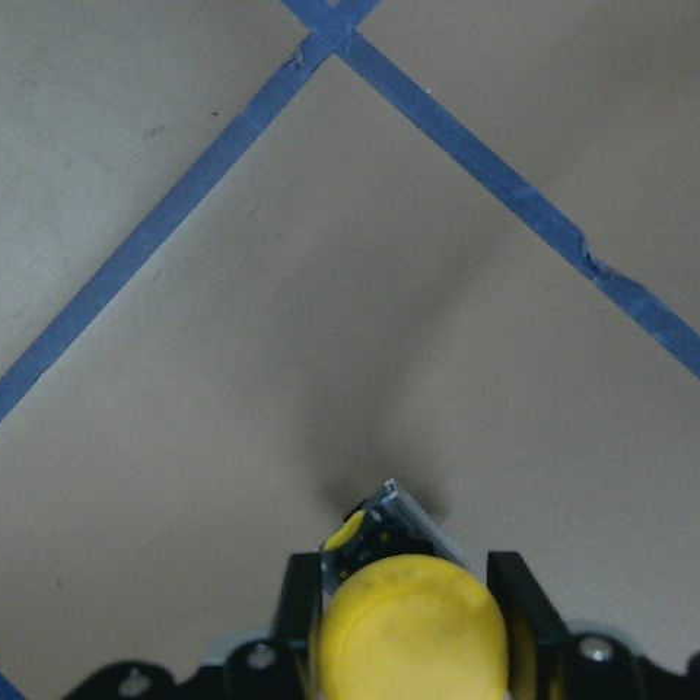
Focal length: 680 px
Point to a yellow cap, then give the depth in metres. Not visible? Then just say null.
(410, 635), 0.139m

